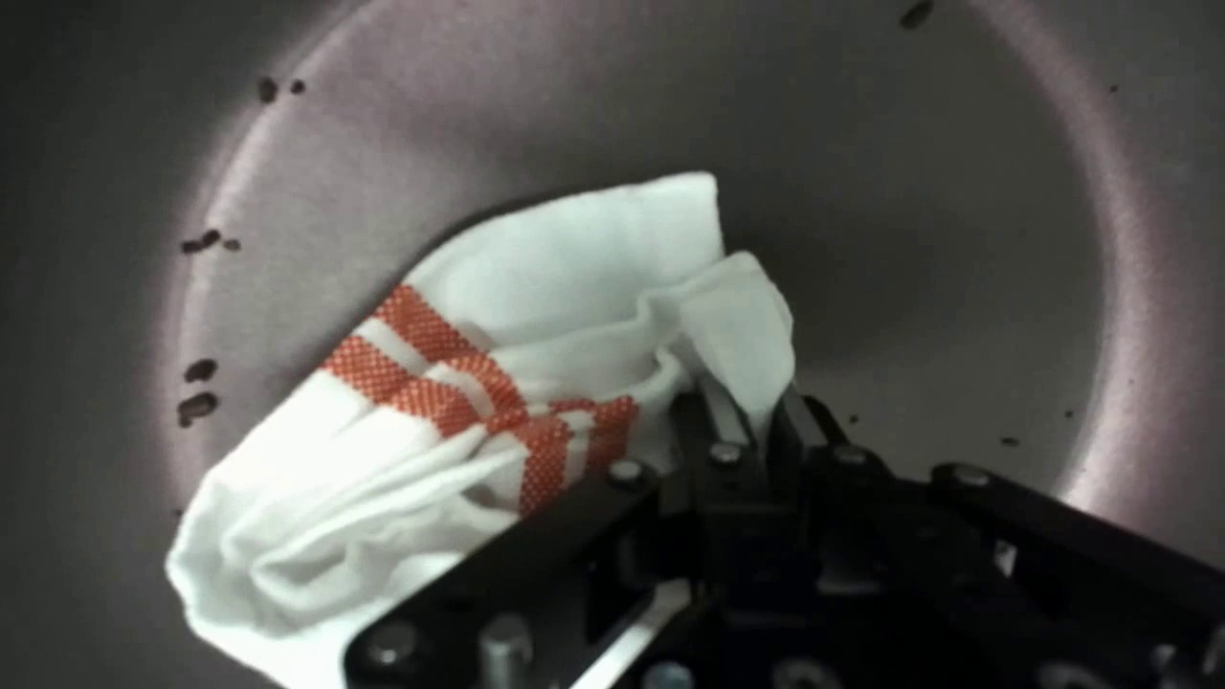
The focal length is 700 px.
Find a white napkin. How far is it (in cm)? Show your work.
Pixel: (508, 376)
Opposite edges: (182, 596), (734, 254)
Size in the image = √((734 − 182)² + (596 − 254)²) = 649 px
Physical size ≈ 14.3 cm
Distance from the camera = focal length × physical size ÷ size in the image = 700 × 14.3 ÷ 649 = 15.4 cm
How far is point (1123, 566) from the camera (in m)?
0.099
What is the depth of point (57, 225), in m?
0.133
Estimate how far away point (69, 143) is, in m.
0.127
